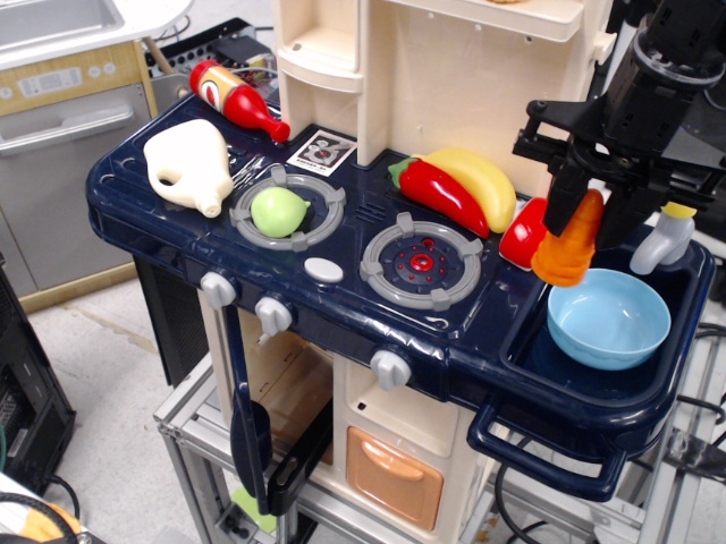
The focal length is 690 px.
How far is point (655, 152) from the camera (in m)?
0.322
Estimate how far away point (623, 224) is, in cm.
35.3
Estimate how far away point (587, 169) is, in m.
0.336
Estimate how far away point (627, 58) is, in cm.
32.5
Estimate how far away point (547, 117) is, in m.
0.329
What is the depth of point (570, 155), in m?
0.336
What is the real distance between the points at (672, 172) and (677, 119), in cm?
3.5
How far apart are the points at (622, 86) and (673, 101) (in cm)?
2.6
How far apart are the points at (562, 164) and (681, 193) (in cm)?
6.1
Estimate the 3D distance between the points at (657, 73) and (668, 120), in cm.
3.0
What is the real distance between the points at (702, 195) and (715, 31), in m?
0.093
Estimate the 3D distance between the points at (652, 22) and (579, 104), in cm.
5.7
